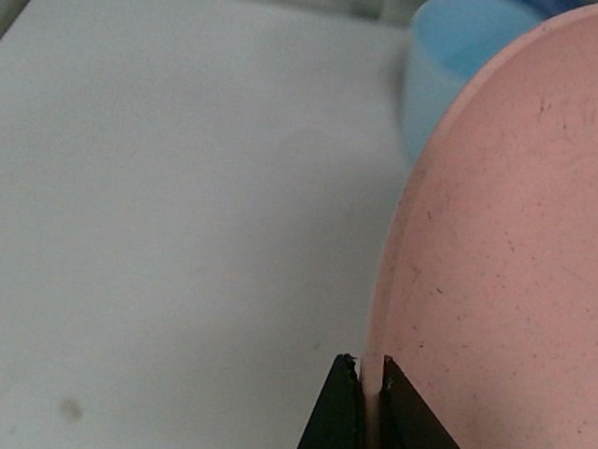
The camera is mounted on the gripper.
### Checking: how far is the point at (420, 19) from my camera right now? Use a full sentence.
The camera is separated from the point at (420, 19) by 11.8 in.

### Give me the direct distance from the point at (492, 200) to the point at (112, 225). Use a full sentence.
Measured in 3D, the distance from the point at (492, 200) to the point at (112, 225) is 9.3 in.

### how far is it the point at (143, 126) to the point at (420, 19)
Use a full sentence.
From the point at (143, 126) to the point at (420, 19) it is 6.8 in.

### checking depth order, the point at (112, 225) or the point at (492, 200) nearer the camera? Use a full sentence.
Checking the point at (112, 225) against the point at (492, 200), the one with less depth is the point at (492, 200).

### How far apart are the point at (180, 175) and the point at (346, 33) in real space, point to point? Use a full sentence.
The direct distance between the point at (180, 175) and the point at (346, 33) works out to 6.3 in.

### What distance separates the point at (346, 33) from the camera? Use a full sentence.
Looking through the camera, the point at (346, 33) is about 16.2 in away.

